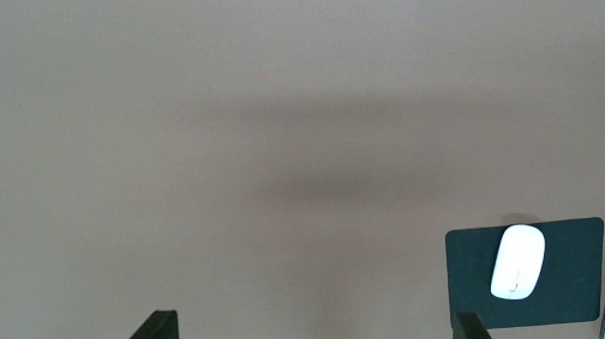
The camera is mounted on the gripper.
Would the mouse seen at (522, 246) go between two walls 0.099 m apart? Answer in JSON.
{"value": true}
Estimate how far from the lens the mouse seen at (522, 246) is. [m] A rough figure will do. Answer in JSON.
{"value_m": 0.60}
